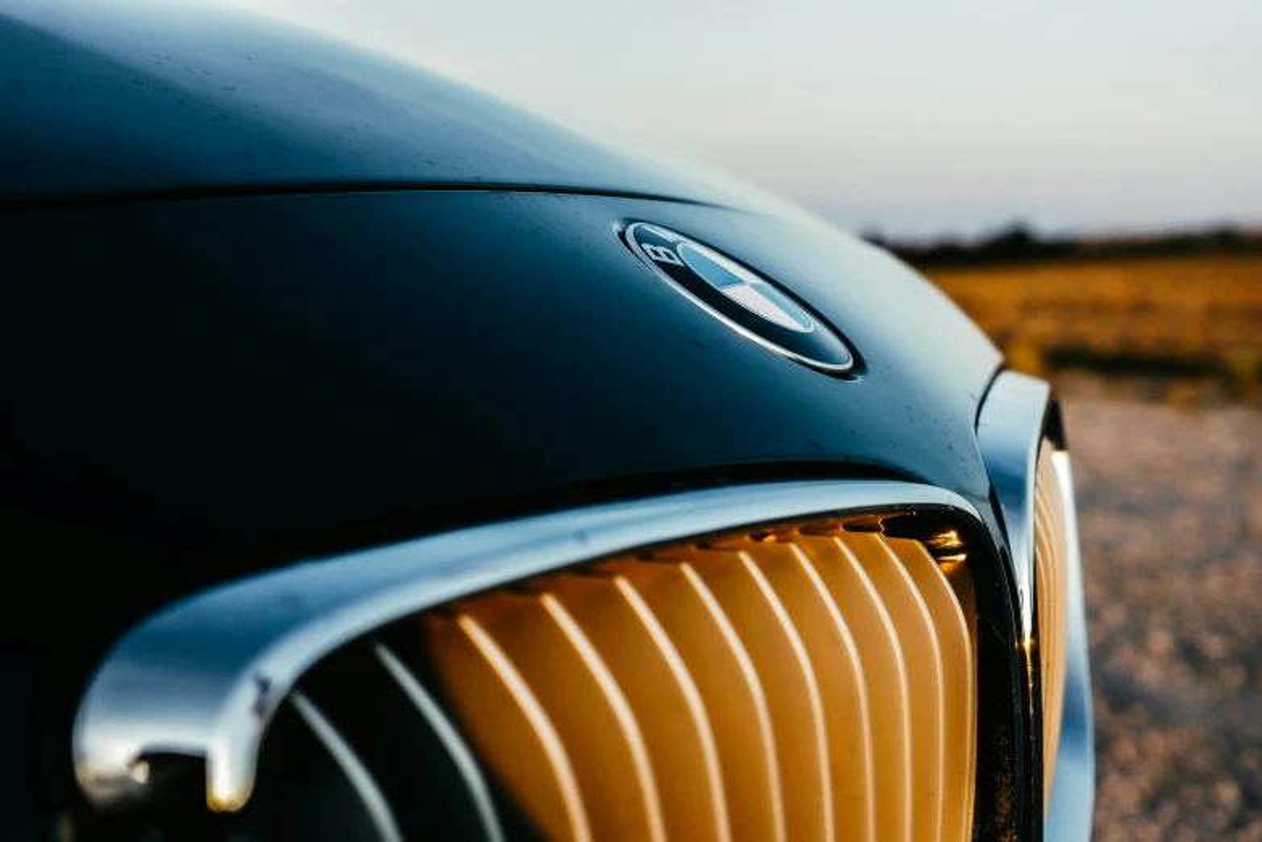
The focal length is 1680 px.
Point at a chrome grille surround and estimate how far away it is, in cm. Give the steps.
Position in the image: (352, 597)
Edges: (87, 694), (996, 558)
Size in the image = √((996 - 87)² + (694 - 558)²) = 919 px
True size ≈ 21.3 cm
Distance from the camera = focal length · true size / size in the image = 1680 · 21.3 / 919 = 38.9 cm
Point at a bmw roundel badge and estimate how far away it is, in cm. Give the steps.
Position in the image: (740, 299)
Edges: (627, 228), (850, 366)
Size in the image = √((850 - 627)² + (366 - 228)²) = 262 px
True size ≈ 8.8 cm
Distance from the camera = focal length · true size / size in the image = 1680 · 8.8 / 262 = 56.4 cm
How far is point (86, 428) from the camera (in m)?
0.401
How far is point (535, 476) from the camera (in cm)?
43.2
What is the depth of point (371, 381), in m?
0.434
